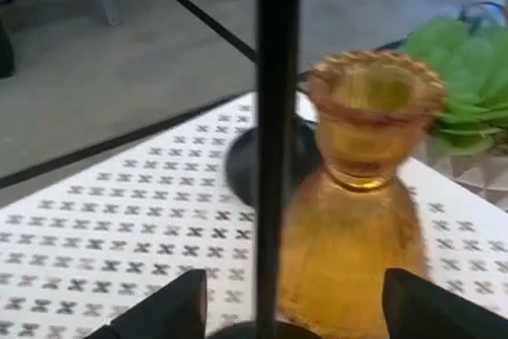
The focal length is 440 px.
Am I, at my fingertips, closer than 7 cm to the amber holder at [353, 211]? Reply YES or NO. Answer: YES
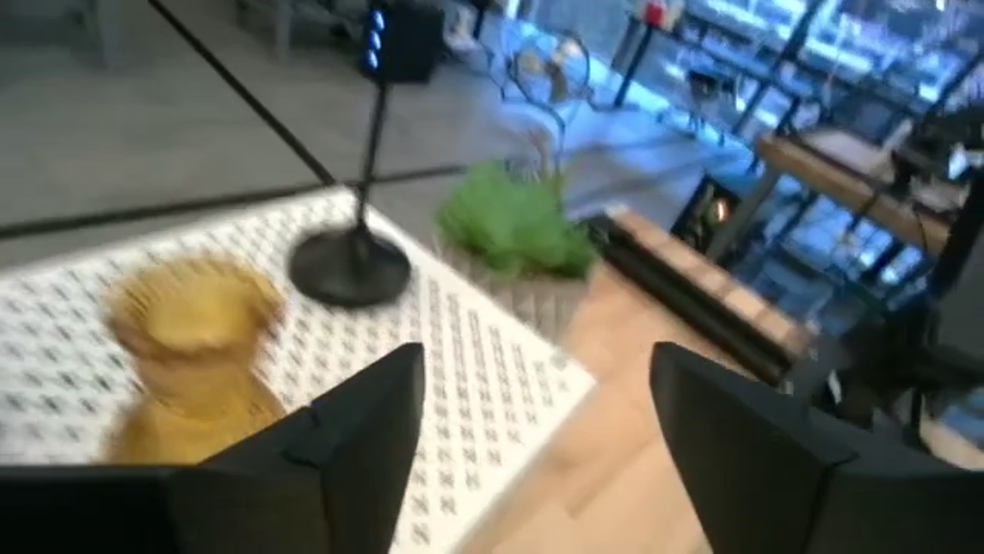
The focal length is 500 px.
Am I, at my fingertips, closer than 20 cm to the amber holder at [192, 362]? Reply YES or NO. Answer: YES
